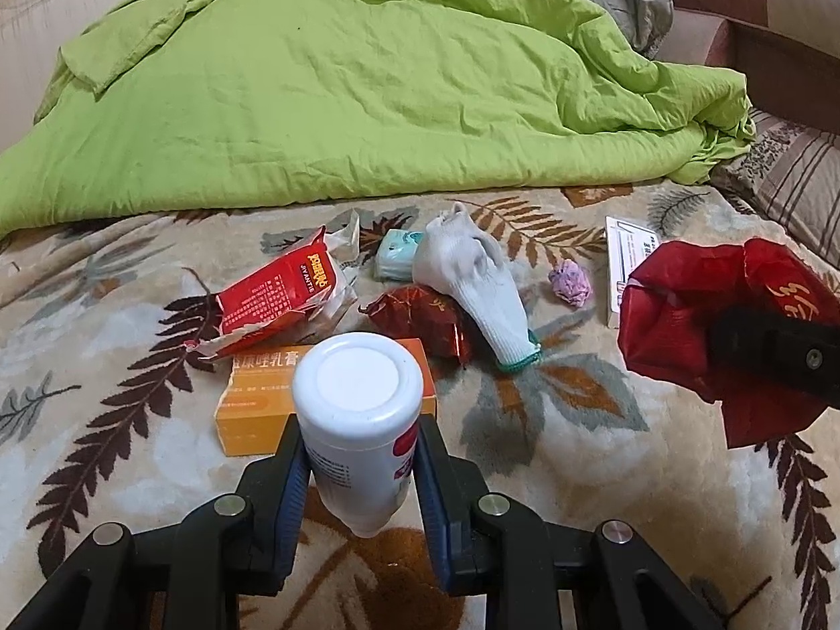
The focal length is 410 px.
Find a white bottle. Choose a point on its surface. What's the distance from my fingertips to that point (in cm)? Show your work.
Where the fingertips would meet: pixel (362, 428), depth: about 13.1 cm
White bottle: pixel (358, 386), depth: about 9.1 cm
Forward = object depth - fingertip depth = 9.1 - 13.1 = -4.0 cm
Right of the fingertips: about -0.1 cm
Down from the fingertips: about -2.0 cm
Distance = sqrt(forward^2 + right^2 + down^2) = sqrt((-4.0)^2 + (-0.1)^2 + (-2.0)^2) = 4.5 cm
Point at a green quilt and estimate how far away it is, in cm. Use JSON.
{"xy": [414, 57], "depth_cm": 46.8}
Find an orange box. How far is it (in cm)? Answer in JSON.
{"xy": [254, 407], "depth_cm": 18.3}
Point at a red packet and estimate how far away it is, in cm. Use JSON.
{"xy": [682, 286], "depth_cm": 9.3}
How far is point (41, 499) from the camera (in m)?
0.150
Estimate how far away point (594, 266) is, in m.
0.295
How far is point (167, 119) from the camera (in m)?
0.406
